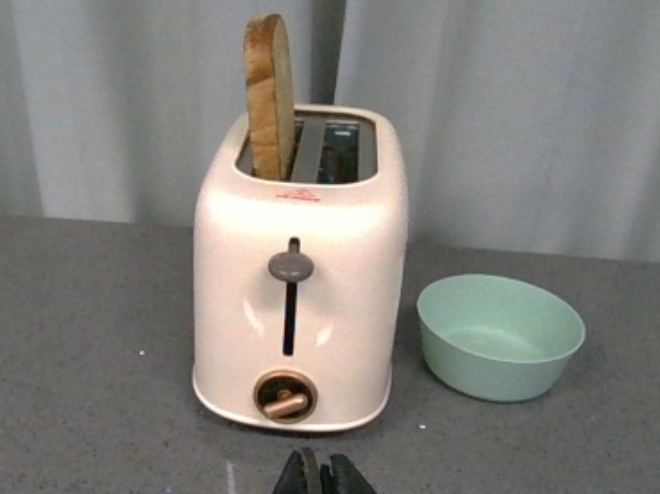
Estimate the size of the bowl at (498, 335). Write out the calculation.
Actual size ≈ 11.2 cm
Edges: (421, 329), (579, 349)
Apparent size = √((579 - 421)² + (349 - 329)²) = 159 px
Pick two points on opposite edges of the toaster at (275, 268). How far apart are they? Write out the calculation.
Actual size ≈ 12.1 cm
Edges: (194, 268), (401, 268)
Apparent size = 401 - 194 = 207 px
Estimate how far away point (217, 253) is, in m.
0.407
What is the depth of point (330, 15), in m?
0.621
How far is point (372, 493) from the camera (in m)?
0.089
